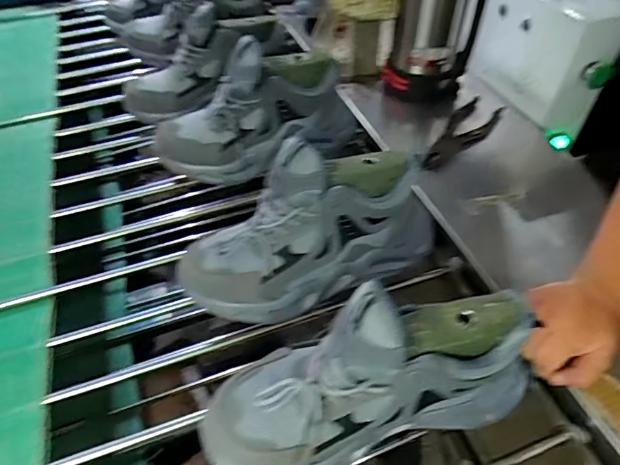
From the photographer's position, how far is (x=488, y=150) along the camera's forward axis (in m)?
0.678

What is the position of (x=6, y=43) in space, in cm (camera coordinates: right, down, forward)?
(-71.3, -44.4, 103.2)

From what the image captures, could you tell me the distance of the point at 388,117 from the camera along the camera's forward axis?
78.1cm

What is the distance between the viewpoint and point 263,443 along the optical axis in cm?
35.8

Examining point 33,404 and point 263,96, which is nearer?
point 33,404

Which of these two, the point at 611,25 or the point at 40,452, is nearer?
the point at 40,452

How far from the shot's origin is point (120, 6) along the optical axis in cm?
92.0

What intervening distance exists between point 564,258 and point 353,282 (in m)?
0.253

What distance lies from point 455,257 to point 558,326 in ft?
0.552

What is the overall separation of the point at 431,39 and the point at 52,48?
0.816 meters

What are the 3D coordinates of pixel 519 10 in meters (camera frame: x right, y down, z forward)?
(0.371, -0.394, 0.779)

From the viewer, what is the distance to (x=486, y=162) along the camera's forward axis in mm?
669

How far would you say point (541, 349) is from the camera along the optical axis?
410mm

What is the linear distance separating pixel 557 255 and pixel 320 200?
305mm

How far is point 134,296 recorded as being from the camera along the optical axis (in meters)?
0.934

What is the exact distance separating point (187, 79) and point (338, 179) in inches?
15.08

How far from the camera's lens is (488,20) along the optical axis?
0.750 m

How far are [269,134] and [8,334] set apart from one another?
409mm

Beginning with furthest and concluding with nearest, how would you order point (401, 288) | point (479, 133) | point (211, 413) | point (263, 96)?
point (479, 133) → point (263, 96) → point (401, 288) → point (211, 413)

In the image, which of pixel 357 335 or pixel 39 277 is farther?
pixel 39 277

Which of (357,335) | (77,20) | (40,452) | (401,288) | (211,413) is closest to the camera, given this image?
(357,335)

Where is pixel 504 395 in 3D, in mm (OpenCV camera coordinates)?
(185, 156, 418)

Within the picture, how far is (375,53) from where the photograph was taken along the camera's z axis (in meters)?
0.758
